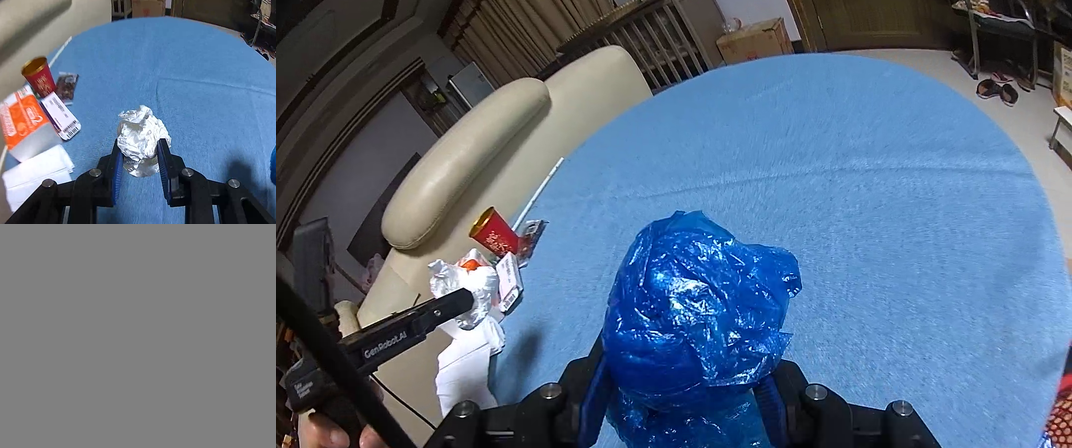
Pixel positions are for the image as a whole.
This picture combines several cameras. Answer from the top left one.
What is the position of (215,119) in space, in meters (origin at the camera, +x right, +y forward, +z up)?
(0.157, 0.287, -0.016)

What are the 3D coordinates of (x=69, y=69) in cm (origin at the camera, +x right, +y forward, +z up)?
(-19.0, 39.2, 11.5)

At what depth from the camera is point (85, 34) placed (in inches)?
20.75

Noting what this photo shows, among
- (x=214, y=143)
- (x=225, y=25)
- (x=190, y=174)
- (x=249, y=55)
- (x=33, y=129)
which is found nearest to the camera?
(x=190, y=174)

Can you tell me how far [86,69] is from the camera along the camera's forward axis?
38.8 centimetres

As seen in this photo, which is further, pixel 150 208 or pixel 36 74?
pixel 36 74

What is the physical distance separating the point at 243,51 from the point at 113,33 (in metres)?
0.494

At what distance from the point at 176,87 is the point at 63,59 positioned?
346 millimetres

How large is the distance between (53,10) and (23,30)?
5.50 inches

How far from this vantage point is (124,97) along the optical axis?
0.325 m

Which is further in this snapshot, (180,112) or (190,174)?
(180,112)

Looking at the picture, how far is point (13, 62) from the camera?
1.056 feet

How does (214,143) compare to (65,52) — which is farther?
(65,52)

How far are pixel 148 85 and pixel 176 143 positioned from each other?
0.495 ft

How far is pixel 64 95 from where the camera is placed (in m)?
0.326

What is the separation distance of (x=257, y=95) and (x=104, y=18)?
806 mm

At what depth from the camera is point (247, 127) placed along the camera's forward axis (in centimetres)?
27.2

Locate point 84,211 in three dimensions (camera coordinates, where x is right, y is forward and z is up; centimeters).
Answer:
(-2.2, 5.3, -4.2)

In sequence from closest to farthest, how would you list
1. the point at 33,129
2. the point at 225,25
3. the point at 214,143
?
1. the point at 33,129
2. the point at 214,143
3. the point at 225,25

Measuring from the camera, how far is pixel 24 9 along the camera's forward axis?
0.895ft

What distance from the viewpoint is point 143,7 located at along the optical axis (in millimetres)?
1781

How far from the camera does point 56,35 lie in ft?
1.502

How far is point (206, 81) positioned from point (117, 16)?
1929 millimetres
